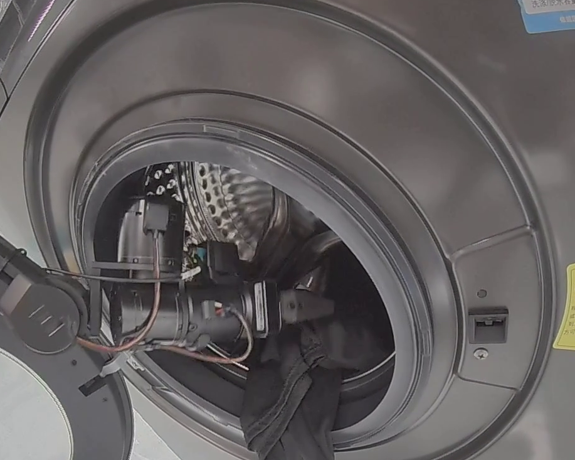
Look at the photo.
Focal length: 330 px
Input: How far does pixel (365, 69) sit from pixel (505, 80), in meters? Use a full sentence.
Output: The distance from pixel (505, 80) to pixel (365, 69) is 0.054 metres.
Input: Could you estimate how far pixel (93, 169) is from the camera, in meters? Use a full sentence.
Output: From the viewpoint of this photo, pixel (93, 169) is 0.222 metres away.
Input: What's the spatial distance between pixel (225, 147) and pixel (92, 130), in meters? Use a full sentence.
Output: The distance of pixel (225, 147) from pixel (92, 130) is about 0.110 metres.
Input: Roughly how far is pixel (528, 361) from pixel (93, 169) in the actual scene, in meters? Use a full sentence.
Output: Between pixel (528, 361) and pixel (93, 169), the distance is 0.312 metres.
